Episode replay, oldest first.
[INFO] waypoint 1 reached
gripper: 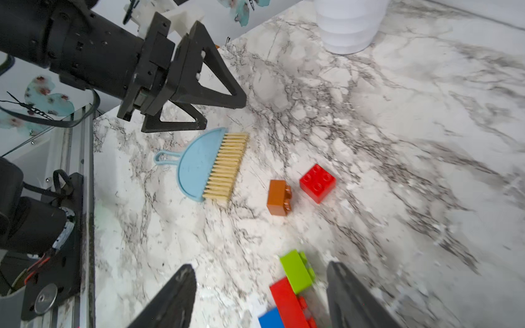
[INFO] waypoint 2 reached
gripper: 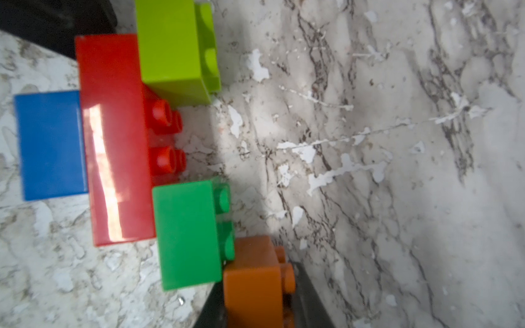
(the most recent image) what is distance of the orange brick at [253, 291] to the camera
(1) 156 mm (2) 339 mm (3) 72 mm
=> 3
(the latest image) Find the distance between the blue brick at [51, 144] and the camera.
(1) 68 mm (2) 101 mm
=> 1
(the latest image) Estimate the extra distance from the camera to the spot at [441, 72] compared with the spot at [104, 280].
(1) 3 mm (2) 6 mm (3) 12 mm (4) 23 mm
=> 4
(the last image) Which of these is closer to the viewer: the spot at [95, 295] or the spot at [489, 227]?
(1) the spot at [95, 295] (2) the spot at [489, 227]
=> 1
